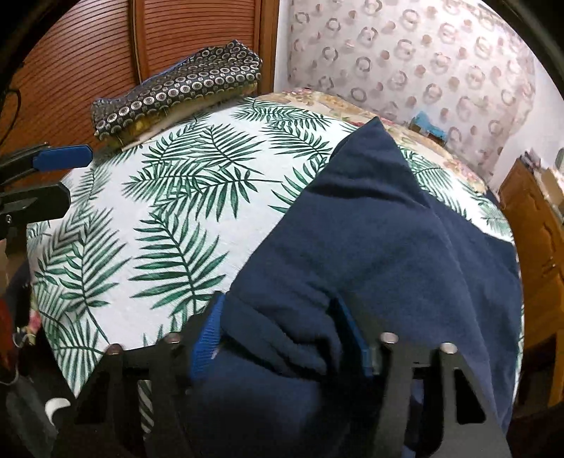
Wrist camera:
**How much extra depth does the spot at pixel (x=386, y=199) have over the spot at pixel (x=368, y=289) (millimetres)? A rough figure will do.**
approx. 33 millimeters

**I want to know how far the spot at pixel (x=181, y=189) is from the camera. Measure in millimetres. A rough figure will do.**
approx. 186 millimeters

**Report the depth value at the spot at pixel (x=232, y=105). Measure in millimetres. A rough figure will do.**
approx. 327 millimeters

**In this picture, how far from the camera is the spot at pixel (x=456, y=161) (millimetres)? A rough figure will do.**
approx. 888 millimeters

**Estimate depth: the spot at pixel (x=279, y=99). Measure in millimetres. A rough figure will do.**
approx. 1014 millimeters

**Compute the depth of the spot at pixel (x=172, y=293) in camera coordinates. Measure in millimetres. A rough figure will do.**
approx. 126 millimeters

